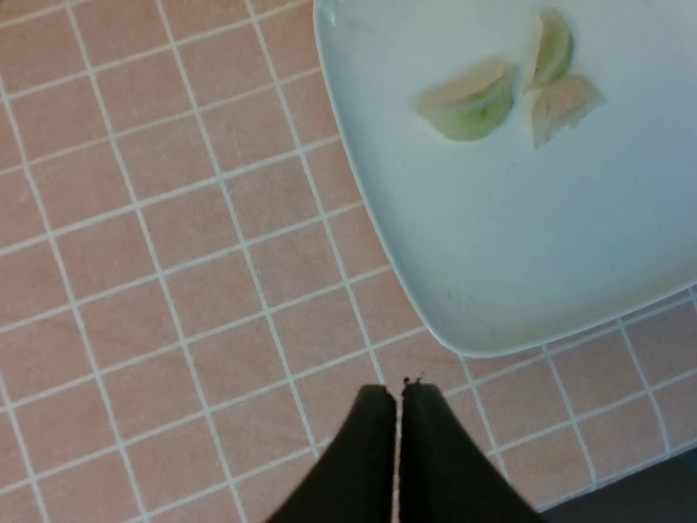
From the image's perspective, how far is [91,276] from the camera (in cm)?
36.8

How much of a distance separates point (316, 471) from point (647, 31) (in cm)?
39.2

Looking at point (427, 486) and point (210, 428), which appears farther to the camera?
point (210, 428)

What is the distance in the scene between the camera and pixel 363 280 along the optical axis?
37.4cm

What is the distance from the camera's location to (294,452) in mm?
363

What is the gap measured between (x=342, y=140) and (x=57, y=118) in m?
0.157

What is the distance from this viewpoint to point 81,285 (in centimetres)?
36.8

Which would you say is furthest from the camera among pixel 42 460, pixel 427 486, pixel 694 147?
pixel 694 147

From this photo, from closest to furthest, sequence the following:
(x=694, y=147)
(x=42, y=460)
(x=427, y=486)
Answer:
(x=427, y=486) < (x=42, y=460) < (x=694, y=147)

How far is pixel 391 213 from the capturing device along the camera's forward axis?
1.213 feet

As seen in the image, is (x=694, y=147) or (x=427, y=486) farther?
(x=694, y=147)

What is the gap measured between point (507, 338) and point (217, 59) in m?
0.229

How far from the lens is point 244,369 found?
1.202 ft

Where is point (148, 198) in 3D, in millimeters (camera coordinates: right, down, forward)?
(-111, -35, 373)

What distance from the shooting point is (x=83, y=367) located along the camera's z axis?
363mm

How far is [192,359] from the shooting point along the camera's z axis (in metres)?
0.366

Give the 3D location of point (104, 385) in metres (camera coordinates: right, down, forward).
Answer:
(-0.131, 0.067, 0.362)

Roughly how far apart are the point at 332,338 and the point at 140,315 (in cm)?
10.5

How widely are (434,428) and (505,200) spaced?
0.297 meters

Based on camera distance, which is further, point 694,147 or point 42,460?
point 694,147

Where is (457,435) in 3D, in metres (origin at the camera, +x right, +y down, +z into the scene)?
(0.016, 0.025, 0.094)

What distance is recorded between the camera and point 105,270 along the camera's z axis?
36.9 cm

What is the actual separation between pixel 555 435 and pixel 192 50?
0.303 metres
